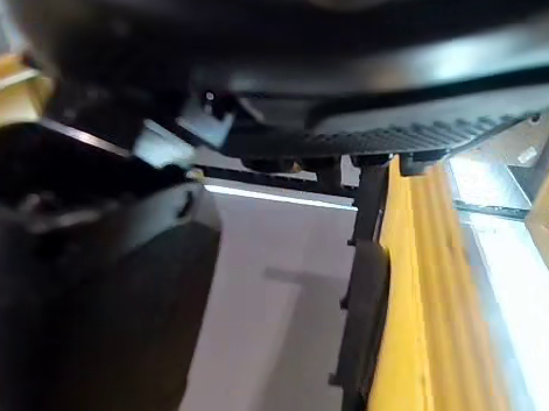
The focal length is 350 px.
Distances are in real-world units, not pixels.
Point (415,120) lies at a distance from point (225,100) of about 3.4 centimeters.
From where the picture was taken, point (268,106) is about 6.5 centimeters away.
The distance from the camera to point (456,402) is 10.4 centimeters.
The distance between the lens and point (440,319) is 12.9 centimeters.
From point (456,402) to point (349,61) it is 10.9 centimeters.
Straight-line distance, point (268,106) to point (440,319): 11.1 centimeters.
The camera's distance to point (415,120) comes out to 6.2 centimeters.
